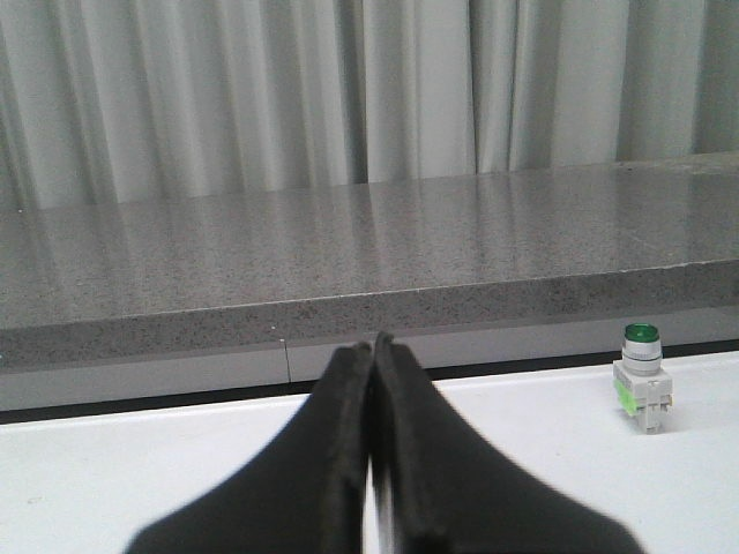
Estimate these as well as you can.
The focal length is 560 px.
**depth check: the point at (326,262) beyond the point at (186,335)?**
Yes

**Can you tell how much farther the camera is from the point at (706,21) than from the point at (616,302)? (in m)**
About 0.541 m

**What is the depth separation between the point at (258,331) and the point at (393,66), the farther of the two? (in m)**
About 0.536 m

